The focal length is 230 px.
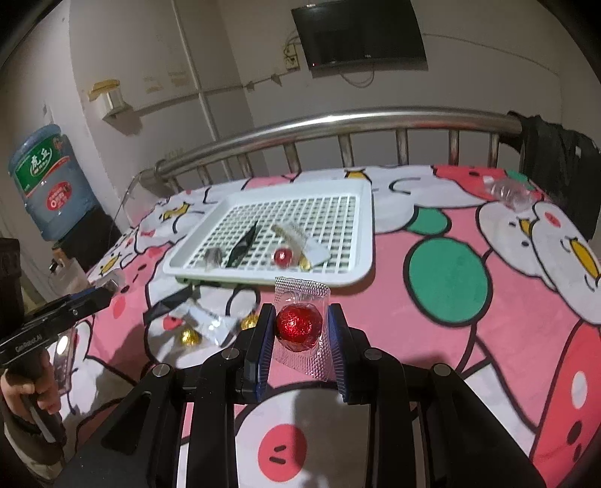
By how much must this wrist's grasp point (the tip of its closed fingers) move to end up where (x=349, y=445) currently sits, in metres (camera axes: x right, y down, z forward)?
(0.040, 0.120, 0.004)

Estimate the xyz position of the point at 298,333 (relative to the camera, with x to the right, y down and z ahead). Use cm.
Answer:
(0.0, 4.0, 10.8)

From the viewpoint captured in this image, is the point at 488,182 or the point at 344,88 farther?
the point at 344,88

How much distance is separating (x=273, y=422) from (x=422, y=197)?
1.334 ft

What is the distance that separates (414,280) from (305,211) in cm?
22.4

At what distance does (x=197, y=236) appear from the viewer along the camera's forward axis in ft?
1.318

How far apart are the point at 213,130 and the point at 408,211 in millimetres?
1094

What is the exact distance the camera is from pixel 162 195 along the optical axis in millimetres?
770

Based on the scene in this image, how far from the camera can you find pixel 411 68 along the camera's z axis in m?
0.981

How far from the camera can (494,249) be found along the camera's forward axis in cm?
23.8

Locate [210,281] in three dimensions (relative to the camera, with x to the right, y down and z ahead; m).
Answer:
(-0.133, 0.046, 0.330)

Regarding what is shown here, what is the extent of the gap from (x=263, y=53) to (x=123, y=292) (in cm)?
158.4

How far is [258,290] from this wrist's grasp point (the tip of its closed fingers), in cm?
17.4

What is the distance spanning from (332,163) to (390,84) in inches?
27.75

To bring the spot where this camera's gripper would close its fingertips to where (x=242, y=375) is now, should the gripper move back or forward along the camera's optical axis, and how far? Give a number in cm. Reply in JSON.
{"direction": "back", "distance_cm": 5.8}

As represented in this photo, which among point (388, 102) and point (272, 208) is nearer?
point (272, 208)

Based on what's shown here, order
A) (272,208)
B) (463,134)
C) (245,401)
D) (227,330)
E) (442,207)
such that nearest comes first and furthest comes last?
1. (245,401)
2. (227,330)
3. (442,207)
4. (272,208)
5. (463,134)

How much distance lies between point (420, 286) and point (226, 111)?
1.383 m

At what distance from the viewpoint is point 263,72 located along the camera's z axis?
1.201 meters

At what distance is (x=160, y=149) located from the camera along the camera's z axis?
0.733 m

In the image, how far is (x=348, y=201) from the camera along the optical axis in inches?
15.64

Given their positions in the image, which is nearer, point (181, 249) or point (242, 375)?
point (242, 375)

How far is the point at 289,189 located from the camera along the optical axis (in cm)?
44.8

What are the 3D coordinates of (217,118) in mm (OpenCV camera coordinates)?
(-449, -738, 1078)

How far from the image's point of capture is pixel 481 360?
148mm

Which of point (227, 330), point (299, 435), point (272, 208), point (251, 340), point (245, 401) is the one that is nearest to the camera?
point (245, 401)

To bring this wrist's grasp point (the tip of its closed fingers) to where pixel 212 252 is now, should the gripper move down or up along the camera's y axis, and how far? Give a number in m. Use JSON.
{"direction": "up", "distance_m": 0.034}
